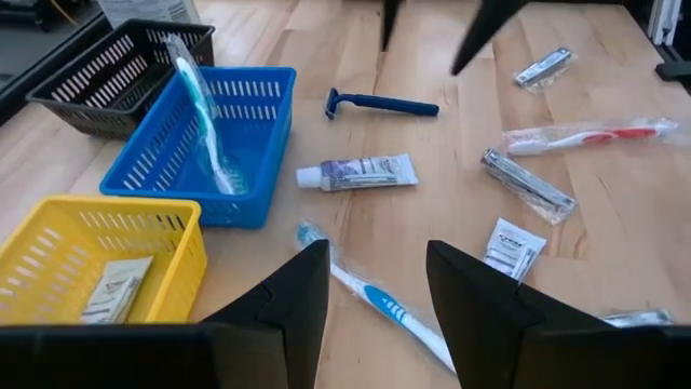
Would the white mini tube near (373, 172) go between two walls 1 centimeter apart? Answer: nope
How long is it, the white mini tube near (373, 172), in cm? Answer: roughly 10.0 centimeters
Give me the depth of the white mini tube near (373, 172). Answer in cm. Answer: roughly 29.3 centimeters
